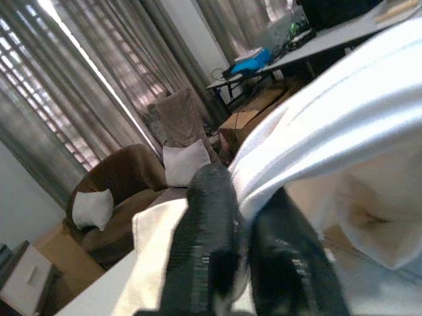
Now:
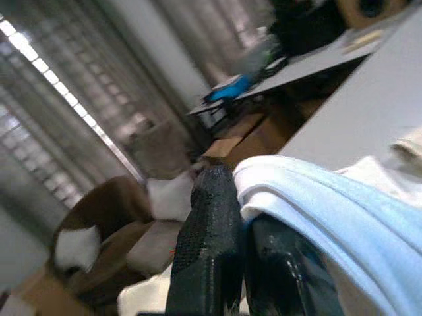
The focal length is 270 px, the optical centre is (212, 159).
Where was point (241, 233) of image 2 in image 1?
on the gripper
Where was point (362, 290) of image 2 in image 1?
out of view
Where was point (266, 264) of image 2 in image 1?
on the gripper
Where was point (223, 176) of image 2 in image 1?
on the gripper
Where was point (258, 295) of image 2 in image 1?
on the gripper
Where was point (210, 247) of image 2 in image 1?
on the gripper
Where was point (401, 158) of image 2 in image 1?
out of view
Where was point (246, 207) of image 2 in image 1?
on the gripper
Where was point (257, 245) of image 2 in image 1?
on the gripper
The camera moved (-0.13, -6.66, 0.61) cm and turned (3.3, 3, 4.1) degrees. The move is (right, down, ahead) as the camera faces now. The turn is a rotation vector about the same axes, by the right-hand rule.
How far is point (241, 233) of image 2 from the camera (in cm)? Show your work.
Match in image 1: it moves with the camera, so can't triangulate
Depth by eye ≈ 6.5 cm
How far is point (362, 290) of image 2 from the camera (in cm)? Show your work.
Match in image 1: out of view, so can't triangulate
Depth by eye ≈ 5.8 cm
